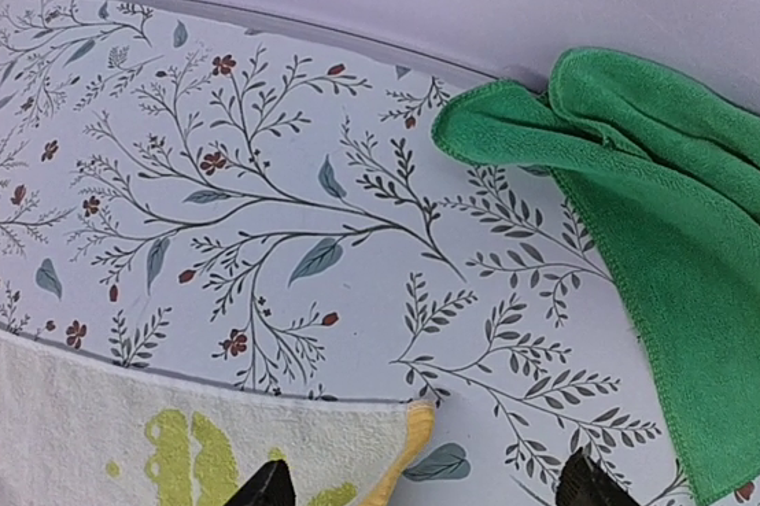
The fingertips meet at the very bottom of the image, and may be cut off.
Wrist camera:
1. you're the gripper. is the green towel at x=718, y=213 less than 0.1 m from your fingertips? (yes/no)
No
